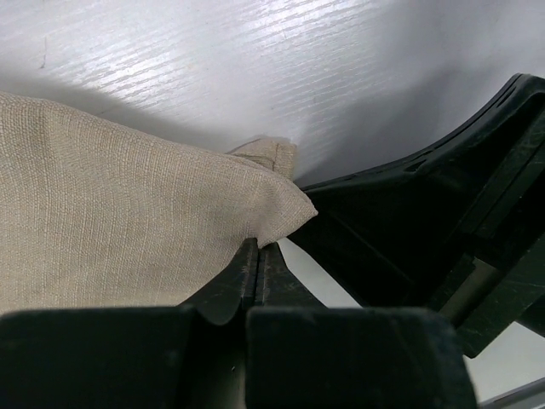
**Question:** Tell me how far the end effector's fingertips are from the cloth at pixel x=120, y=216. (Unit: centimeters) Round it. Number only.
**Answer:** 7

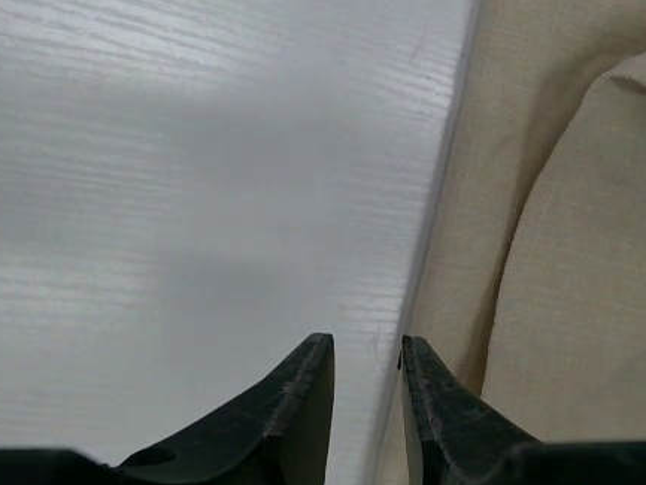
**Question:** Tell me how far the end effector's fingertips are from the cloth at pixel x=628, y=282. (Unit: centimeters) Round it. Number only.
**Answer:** 16

